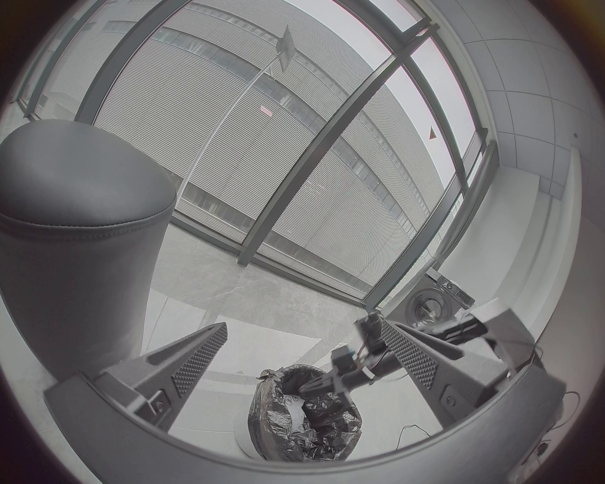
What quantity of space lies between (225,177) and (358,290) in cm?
151.9

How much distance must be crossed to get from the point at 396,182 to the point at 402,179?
70 mm

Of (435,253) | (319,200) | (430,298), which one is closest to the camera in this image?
(319,200)

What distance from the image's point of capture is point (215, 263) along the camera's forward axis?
80.1cm

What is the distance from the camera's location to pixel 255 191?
0.921 m

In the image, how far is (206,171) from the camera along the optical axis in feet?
2.579

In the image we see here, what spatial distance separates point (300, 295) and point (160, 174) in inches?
40.68

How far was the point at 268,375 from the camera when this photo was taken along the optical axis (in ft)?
0.863

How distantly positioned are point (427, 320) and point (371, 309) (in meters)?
0.591

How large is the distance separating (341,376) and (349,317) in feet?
3.673

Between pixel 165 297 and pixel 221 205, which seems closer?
pixel 165 297

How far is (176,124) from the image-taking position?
61.8 cm

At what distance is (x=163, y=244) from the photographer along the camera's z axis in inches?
24.83

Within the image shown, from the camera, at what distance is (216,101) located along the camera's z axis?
63.7cm

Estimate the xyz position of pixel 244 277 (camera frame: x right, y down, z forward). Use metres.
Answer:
(-0.321, 0.190, 0.871)

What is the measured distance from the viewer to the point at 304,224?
42.79 inches

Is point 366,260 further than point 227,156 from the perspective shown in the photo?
Yes

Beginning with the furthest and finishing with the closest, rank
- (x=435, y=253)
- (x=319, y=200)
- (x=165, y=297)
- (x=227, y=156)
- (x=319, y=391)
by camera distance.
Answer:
1. (x=435, y=253)
2. (x=319, y=200)
3. (x=227, y=156)
4. (x=165, y=297)
5. (x=319, y=391)

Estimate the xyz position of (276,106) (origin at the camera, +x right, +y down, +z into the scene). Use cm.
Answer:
(-14.5, -76.1, 74.0)

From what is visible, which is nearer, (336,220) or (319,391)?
(319,391)

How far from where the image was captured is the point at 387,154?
1032 millimetres

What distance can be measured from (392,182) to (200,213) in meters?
1.381

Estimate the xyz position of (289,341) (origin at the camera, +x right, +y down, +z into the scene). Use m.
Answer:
(-0.060, 0.445, 0.669)
